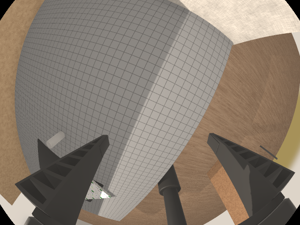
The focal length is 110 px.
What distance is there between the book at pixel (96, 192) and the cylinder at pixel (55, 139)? 0.305 m
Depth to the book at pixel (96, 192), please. 0.358 m
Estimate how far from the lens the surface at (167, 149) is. 0.313 m
